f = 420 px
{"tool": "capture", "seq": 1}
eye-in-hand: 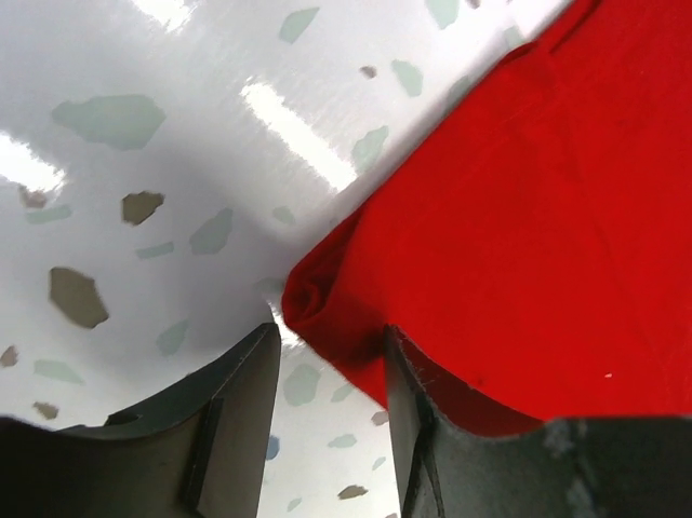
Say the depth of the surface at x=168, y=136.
11.6 cm
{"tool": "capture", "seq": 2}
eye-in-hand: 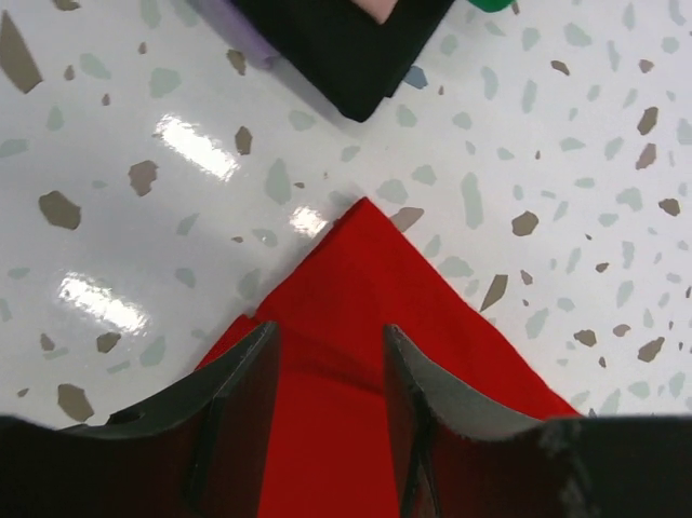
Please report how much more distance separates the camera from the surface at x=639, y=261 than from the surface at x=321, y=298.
5.8 cm
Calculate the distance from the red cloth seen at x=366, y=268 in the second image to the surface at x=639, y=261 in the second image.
19.4 cm
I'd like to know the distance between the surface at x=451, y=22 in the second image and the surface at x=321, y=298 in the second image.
16.8 cm
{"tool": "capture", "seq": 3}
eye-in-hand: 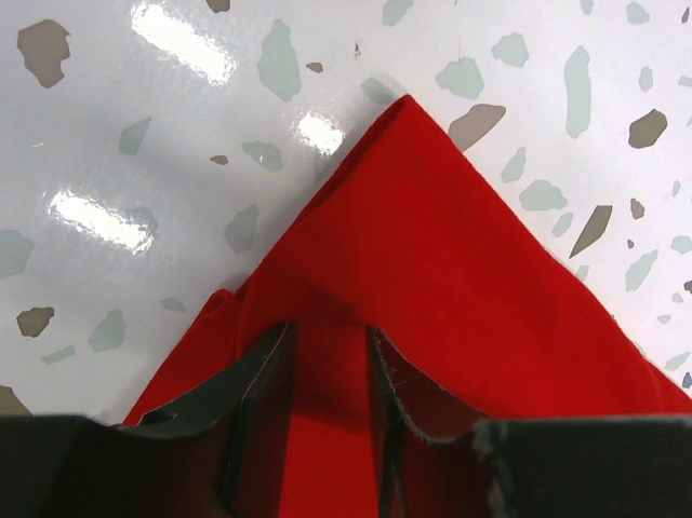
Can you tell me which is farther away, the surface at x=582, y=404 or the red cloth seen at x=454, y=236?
the surface at x=582, y=404
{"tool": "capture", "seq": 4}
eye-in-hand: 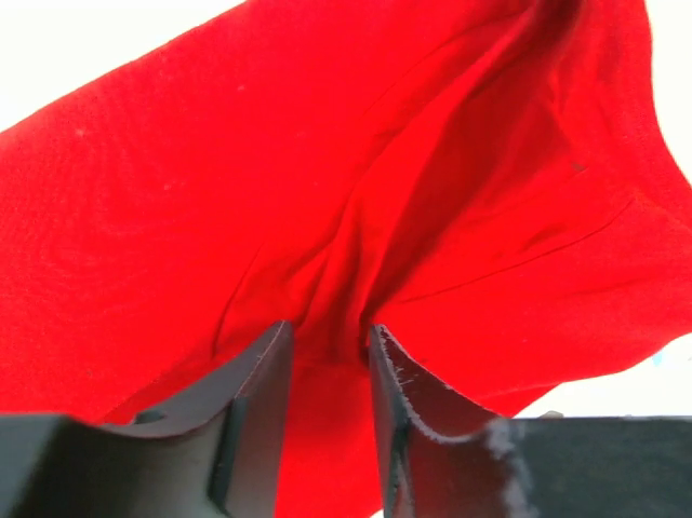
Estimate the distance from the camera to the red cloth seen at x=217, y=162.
15.8 cm
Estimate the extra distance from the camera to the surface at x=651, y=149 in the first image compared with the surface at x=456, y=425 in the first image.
12.5 cm
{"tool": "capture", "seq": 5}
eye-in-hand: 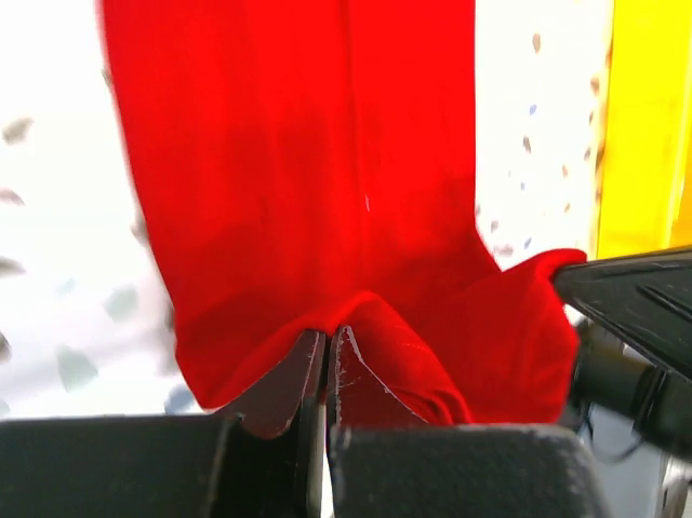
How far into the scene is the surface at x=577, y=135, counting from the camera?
36.1 cm
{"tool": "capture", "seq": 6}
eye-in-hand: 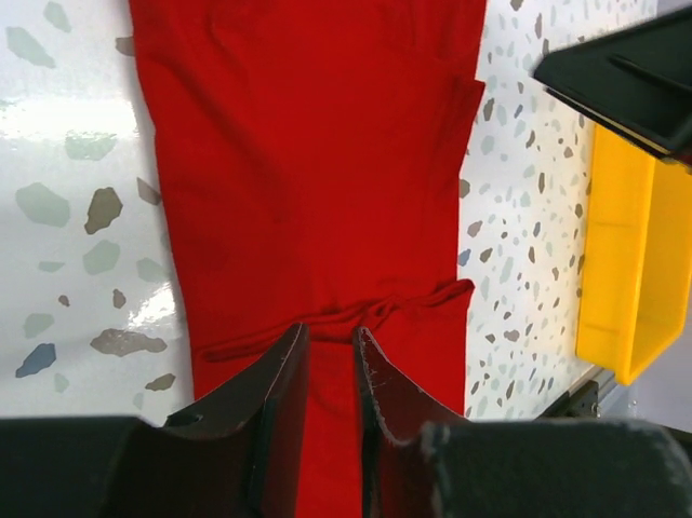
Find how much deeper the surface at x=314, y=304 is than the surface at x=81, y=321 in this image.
6.7 cm
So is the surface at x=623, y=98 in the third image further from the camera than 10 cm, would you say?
yes
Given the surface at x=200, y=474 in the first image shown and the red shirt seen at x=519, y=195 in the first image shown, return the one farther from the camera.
the red shirt seen at x=519, y=195 in the first image shown
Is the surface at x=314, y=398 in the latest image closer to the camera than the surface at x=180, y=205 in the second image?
no
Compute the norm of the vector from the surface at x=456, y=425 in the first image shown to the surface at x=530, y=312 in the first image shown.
15.2 cm
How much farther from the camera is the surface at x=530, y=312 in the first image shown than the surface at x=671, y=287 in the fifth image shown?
3.0 cm
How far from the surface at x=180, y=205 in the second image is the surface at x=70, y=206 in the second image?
4.7 cm
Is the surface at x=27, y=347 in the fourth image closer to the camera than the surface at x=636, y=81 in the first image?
yes
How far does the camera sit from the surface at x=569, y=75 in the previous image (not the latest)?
33.4 cm
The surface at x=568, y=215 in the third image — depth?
17.4 cm
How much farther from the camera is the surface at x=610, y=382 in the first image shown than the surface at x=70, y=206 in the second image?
5.8 cm
